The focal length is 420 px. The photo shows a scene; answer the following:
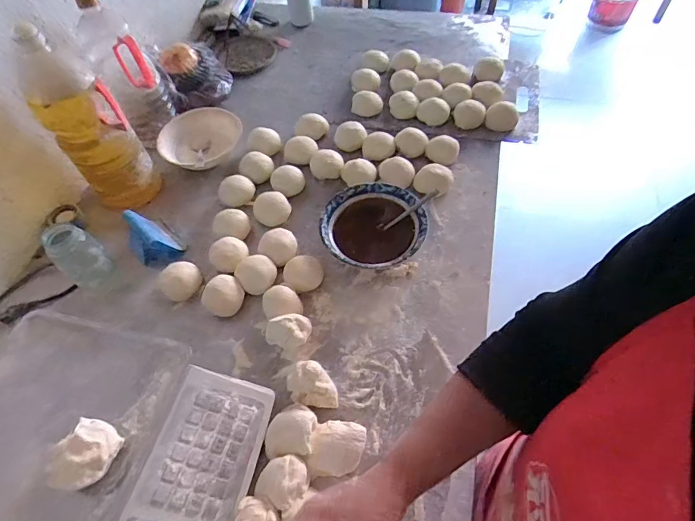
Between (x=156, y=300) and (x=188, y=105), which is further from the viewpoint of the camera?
(x=188, y=105)

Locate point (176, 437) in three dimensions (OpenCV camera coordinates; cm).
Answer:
(-20.4, 21.0, 50.3)

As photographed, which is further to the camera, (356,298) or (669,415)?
(356,298)

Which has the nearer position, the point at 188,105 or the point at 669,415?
the point at 669,415

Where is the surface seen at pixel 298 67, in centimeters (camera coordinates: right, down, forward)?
(-12.8, -50.2, 110.3)

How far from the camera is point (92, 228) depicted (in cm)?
81.2

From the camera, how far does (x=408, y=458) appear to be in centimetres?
36.8

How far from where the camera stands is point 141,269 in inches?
29.90

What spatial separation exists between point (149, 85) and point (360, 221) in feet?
1.65

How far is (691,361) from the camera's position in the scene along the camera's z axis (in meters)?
0.21

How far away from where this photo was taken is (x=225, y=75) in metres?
1.01

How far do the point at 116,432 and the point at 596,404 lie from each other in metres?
0.48

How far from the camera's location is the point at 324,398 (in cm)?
56.9

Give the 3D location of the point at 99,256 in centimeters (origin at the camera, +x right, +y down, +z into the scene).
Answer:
(-38.3, -0.7, 65.4)

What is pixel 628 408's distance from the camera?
9.52 inches

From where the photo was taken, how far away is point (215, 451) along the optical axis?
0.52 meters

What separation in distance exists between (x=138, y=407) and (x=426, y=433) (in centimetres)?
33.8

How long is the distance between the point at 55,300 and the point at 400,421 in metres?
0.59

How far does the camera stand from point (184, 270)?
700mm

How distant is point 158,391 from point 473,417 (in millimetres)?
361

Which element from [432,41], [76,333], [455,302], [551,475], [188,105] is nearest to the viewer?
[551,475]

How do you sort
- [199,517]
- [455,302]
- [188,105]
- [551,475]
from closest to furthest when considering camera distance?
[551,475]
[199,517]
[455,302]
[188,105]

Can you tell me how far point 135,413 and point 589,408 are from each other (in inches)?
18.39
